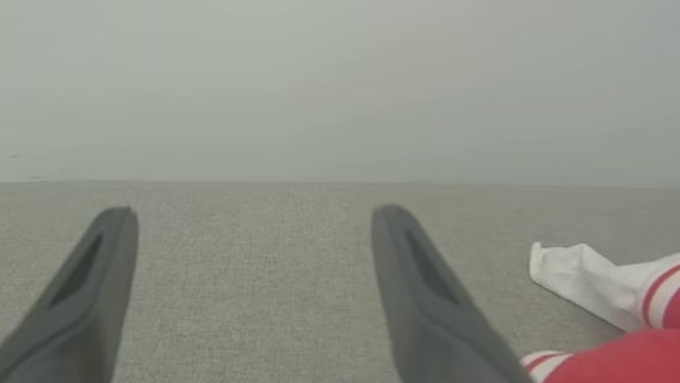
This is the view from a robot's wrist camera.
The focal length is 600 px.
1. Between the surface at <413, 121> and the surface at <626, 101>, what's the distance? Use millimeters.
Close to 227 mm.
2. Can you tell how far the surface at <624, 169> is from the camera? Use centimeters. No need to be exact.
About 71 cm from the camera.
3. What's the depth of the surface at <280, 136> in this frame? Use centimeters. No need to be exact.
I'd say 68 cm.
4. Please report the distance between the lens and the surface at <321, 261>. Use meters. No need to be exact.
The camera is 0.38 m from the surface at <321, 261>.
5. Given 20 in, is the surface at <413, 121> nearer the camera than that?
No.
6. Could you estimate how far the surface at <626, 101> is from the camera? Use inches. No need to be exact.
Somewhere near 26 in.
